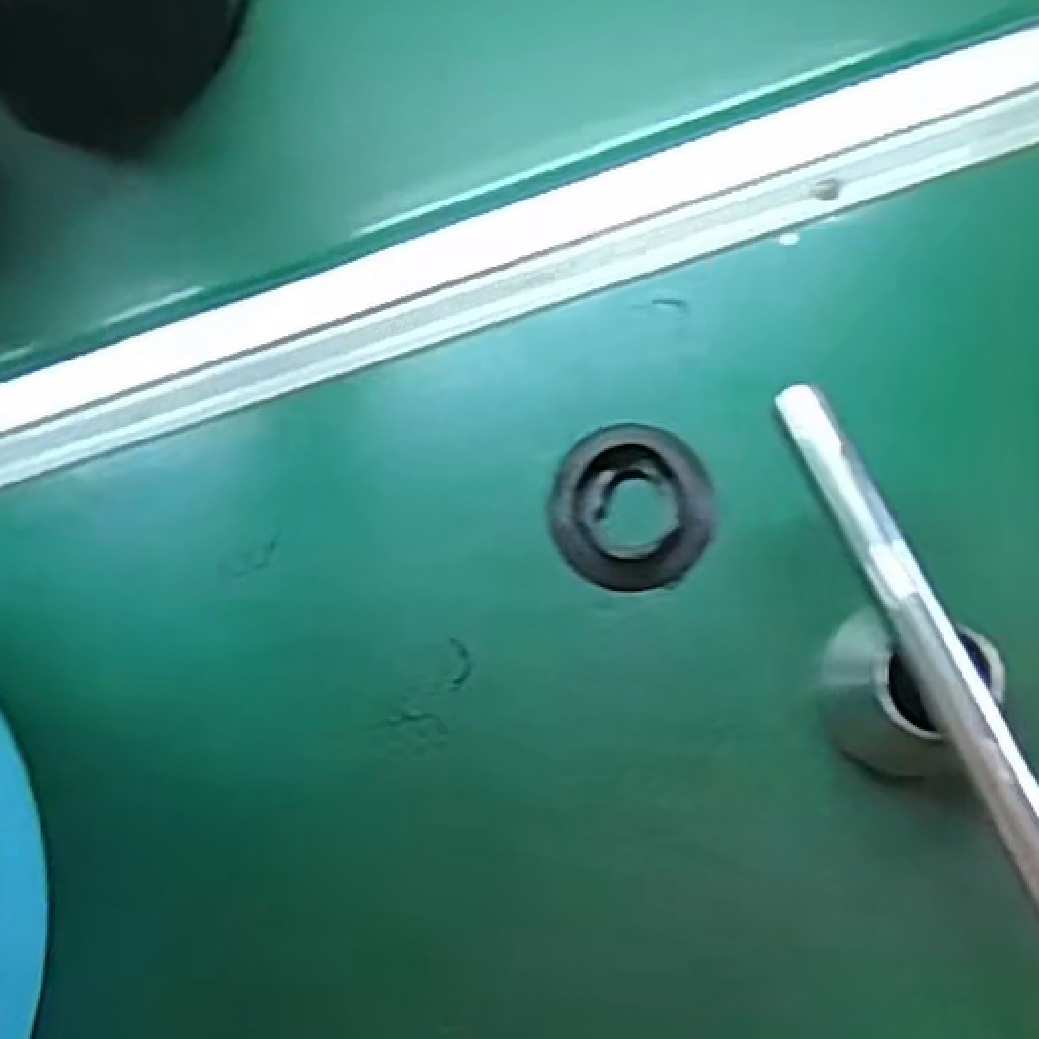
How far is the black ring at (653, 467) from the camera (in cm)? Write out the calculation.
Edge pixels: (546, 510), (717, 510)
Physical size ≈ 6.2 cm
Apparent size = 717 − 546 = 171 px
Focal length ≈ 1180 px
Depth = focal length × physical size ÷ apparent size = 1180 × 6.2 ÷ 171 = 42.8 cm
